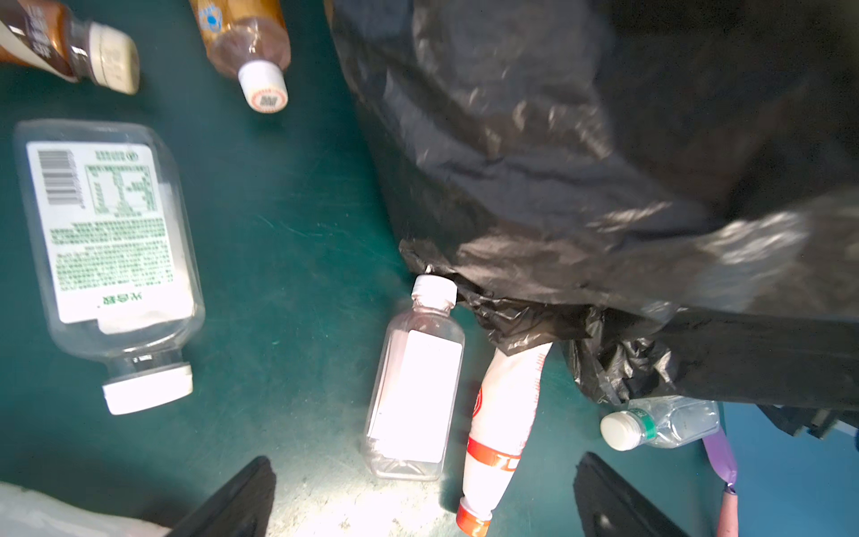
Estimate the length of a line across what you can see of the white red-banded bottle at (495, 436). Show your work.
Real size: about 5.1 cm
Opposite edges: (470, 430), (525, 443)
Size in pixels = sqrt((525 - 470)^2 + (443 - 430)^2) = 57 px
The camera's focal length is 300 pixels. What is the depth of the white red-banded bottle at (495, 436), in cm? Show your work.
Depth = focal length * real size / size in pixels = 300 * 5.1 / 57 = 26.8 cm
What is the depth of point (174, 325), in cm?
18.5
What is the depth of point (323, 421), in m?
0.25
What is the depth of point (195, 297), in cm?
19.5
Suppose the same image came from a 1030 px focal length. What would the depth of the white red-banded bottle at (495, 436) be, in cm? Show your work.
Depth = focal length * real size / size in pixels = 1030 * 5.1 / 57 = 92.2 cm
